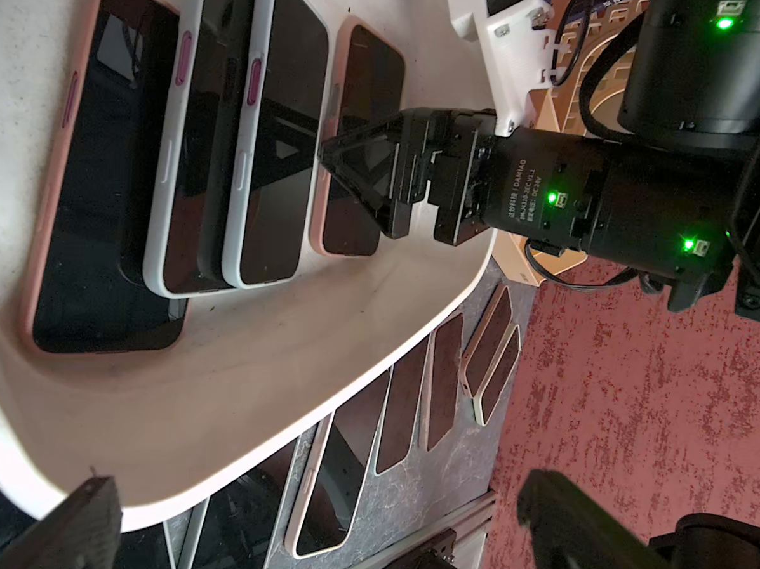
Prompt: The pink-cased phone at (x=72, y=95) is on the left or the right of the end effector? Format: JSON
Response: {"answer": "left"}

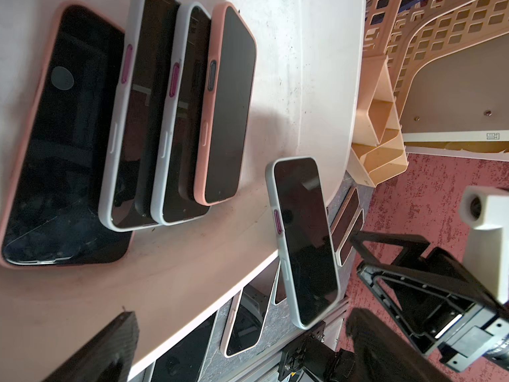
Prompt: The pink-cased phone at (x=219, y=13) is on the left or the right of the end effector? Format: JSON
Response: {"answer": "left"}

